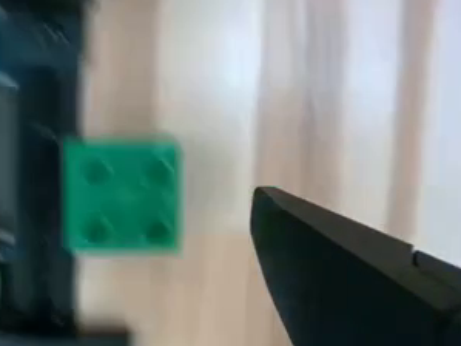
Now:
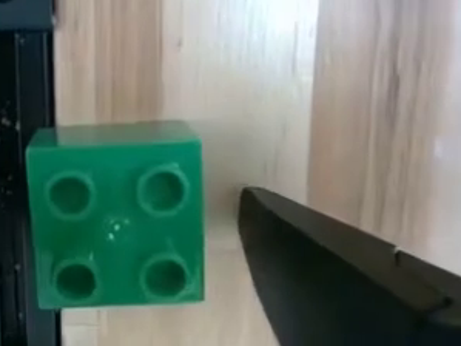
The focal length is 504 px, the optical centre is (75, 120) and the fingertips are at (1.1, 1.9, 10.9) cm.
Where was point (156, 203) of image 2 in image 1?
[151, 182]
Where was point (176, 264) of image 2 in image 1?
[163, 224]
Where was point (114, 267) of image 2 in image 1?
[122, 224]
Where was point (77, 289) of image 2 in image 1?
[97, 237]
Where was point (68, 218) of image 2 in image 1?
[93, 187]
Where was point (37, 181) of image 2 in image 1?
[72, 163]
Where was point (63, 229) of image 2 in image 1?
[89, 195]
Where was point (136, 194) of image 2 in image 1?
[139, 175]
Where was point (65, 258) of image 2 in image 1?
[89, 215]
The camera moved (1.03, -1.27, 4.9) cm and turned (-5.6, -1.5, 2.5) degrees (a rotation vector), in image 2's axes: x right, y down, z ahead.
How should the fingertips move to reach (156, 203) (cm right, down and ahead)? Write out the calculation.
Match in image 1: (151, 182)
Lens distortion: small
Corrected for the turn = (151, 182) rotated by (5.6, 1.5, -2.5) degrees = (166, 129)
Disparity in y = 129 - 203 = -74 px
Pixels from centre = 129 - 120 = 9 px
Depth = (focal length × move down - pixels from centre × move ahead) / disparity = (504 × (-1.27) - 9 × 4.9) / (-74) = (-640.08 - 44.1) / (-74) = -684.18 / (-74) = 9.2 cm
Right of the camera = (x - centre x) × depth / focal length = (156 - 75) × 9.2 / 504 = 1.5 cm
Down from the camera = (y - centre y) × depth / focal length = (203 - 120) × 9.2 / 504 = 1.5 cm
From the fingertips = (right, down, depth) - fingertips = (1.5, 1.5, 9.2) - (1.1, 1.9, 10.9) = (0.4, -0.4, -1.7) cm
Between the fingers? yes
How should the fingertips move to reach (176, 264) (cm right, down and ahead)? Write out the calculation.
Match in image 1: (163, 224)
Lens distortion: small
Corrected for the turn = (163, 224) rotated by (5.6, 1.5, -2.5) degrees = (179, 170)
Disparity in y = 170 - 264 = -94 px
Pixels from centre = 170 - 120 = 50 px
Depth = (focal length × move down - pixels from centre × move ahead) / disparity = (504 × (-1.27) - 50 × 4.9) / (-94) = (-640.08 - 245) / (-94) = -885.08 / (-94) = 9.4 cm
Right of the camera = (x - centre x) × depth / focal length = (176 - 75) × 9.4 / 504 = 1.9 cm
Down from the camera = (y - centre y) × depth / focal length = (264 - 120) × 9.4 / 504 = 2.7 cm
From the fingertips = (right, down, depth) - fingertips = (1.9, 2.7, 9.4) - (1.1, 1.9, 10.9) = (0.8, 0.8, -1.5) cm
Between the fingers? yes
